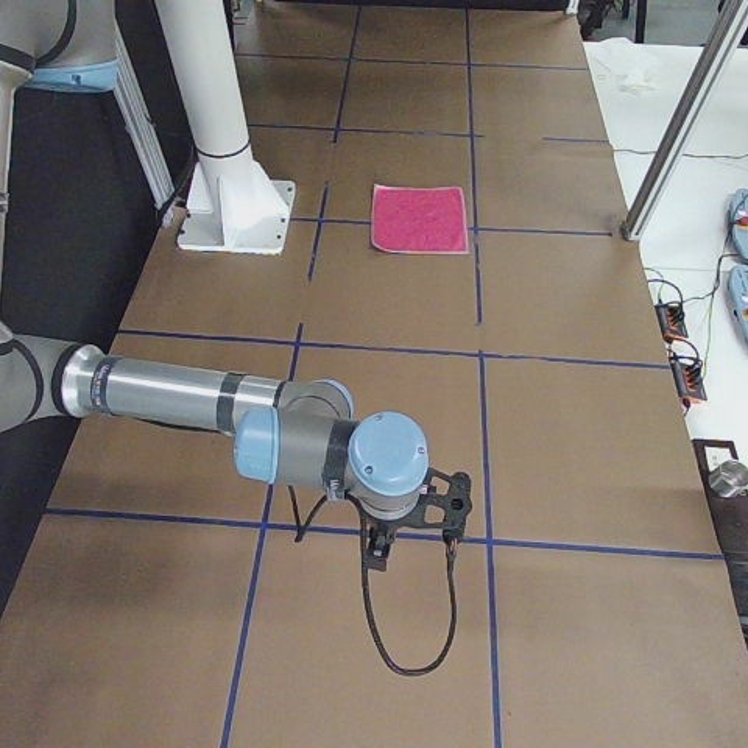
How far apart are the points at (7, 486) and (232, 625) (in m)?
0.516
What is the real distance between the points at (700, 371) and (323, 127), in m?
1.216
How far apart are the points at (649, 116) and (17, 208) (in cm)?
187.9
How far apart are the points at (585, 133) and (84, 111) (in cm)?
133.4
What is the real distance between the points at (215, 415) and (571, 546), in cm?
66.4
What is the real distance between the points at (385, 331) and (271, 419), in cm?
71.4
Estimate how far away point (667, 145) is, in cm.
123.1
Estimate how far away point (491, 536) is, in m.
1.007
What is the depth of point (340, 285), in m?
1.350
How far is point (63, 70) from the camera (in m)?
0.639
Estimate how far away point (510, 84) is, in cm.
185.9
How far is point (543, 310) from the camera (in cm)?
130.4
